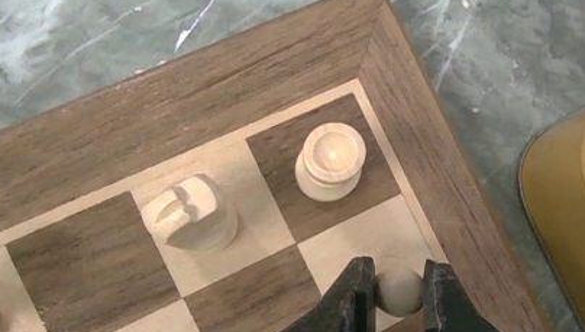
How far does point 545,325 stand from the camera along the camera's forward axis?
161 millimetres

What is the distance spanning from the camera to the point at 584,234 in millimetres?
156

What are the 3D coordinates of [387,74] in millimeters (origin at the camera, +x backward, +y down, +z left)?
(-171, -25, -26)

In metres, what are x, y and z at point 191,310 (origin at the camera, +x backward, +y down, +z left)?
(-0.163, 0.036, 0.024)

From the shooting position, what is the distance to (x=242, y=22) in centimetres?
19.9

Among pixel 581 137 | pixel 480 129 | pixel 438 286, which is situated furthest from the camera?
pixel 480 129

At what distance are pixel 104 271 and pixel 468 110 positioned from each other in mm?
114

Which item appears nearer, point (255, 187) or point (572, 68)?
point (255, 187)

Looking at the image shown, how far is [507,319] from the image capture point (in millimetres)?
161

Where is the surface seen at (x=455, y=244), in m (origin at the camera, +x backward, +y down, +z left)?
(-0.164, 0.021, -0.044)

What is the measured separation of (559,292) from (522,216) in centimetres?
2.7

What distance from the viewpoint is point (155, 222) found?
0.426 feet

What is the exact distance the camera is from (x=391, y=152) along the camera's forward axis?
0.168 metres

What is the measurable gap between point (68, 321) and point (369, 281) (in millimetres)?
74

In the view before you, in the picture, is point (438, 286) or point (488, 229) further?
point (488, 229)

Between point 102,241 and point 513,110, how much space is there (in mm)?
126

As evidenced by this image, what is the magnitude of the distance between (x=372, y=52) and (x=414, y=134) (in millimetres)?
25

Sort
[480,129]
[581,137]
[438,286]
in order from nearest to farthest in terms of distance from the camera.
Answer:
[438,286], [581,137], [480,129]

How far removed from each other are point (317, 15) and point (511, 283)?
0.090 m

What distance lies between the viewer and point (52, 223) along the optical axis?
0.166 metres

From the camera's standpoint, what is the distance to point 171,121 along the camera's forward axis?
170 mm

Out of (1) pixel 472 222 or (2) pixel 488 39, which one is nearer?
(1) pixel 472 222

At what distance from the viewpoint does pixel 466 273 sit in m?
0.163
